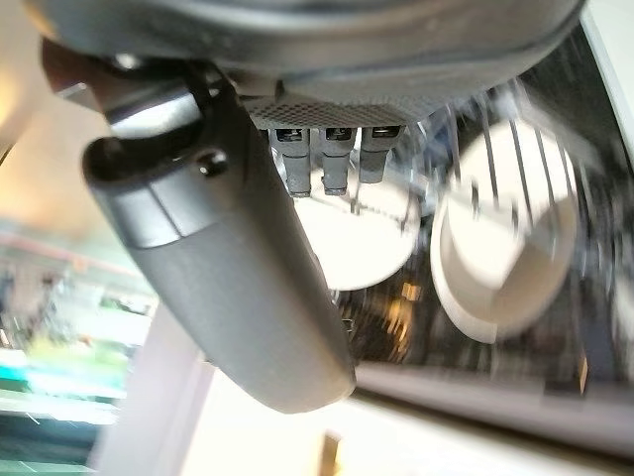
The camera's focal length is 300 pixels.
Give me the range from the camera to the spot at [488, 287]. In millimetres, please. Around 312mm.
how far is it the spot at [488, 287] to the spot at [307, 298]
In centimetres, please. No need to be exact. The distance is about 30cm.
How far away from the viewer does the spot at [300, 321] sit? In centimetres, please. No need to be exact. I'd say 8cm.
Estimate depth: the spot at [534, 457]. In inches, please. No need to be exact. I'd estimate 7in.
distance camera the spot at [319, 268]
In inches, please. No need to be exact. I'd estimate 3in.
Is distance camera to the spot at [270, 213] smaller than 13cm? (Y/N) Y.
